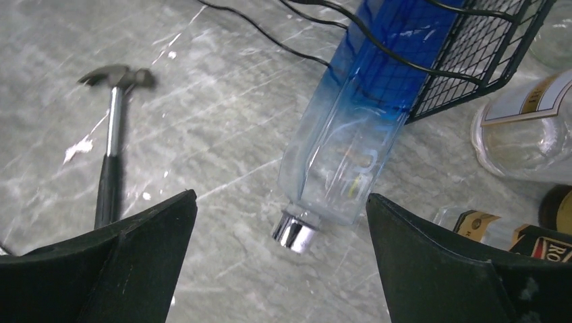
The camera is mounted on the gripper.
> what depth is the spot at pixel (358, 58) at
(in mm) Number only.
210
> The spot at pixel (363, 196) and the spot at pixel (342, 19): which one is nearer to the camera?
spot at pixel (363, 196)
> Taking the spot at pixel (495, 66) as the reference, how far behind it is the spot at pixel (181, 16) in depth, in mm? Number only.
129
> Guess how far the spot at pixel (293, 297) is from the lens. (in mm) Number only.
289
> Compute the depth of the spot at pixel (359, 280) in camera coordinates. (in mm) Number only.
289
